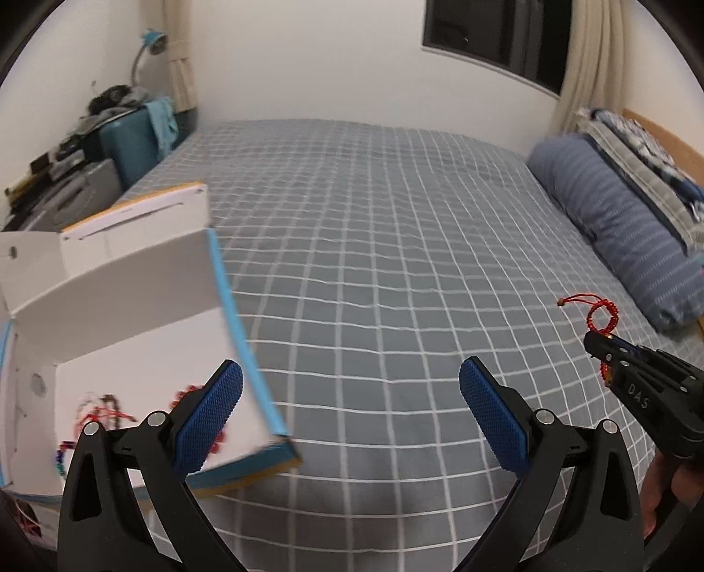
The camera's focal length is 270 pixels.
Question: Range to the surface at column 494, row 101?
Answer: Approx. 0.840 m.

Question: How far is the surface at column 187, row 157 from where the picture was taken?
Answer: Approx. 0.754 m.

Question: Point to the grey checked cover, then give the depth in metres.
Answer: column 374, row 242, 0.467 m

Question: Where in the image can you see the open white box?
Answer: column 145, row 348

